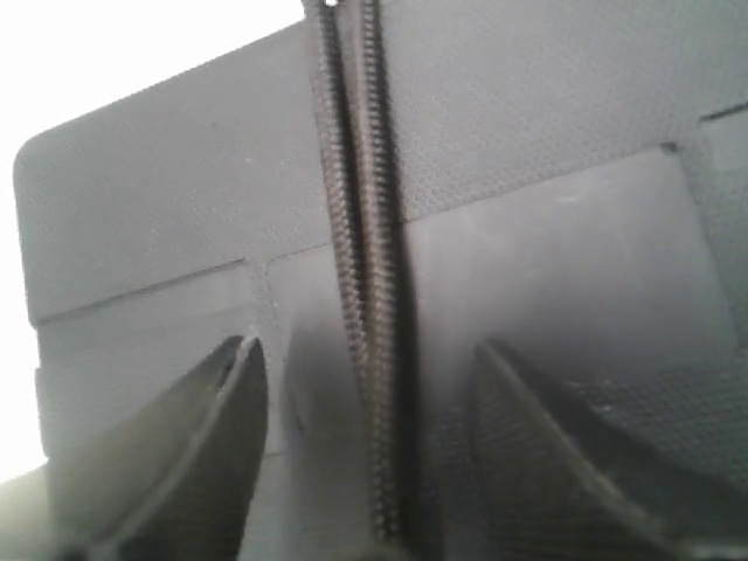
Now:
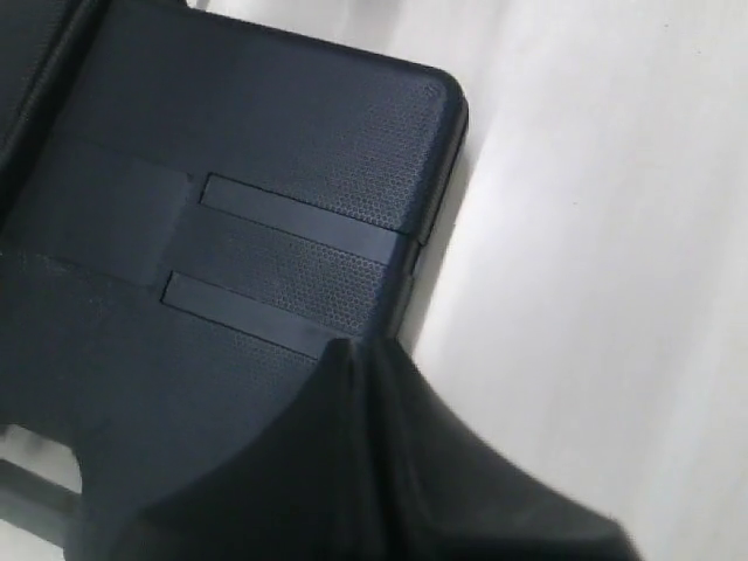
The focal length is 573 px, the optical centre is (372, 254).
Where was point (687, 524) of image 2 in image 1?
out of view
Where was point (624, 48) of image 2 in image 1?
out of view
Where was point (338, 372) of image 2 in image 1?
on the gripper
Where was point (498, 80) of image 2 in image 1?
out of view
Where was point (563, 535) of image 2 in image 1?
on the gripper
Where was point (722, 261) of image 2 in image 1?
out of view
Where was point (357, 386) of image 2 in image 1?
on the gripper
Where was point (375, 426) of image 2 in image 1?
on the gripper
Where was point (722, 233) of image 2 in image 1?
out of view
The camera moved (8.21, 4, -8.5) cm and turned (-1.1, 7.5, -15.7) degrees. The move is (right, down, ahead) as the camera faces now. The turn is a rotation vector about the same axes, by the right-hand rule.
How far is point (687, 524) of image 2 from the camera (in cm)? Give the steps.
Same point in image 1: out of view, so can't triangulate
Depth by eye ≈ 21.4 cm
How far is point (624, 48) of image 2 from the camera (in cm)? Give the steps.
Same point in image 1: out of view, so can't triangulate
Depth by eye ≈ 24.1 cm
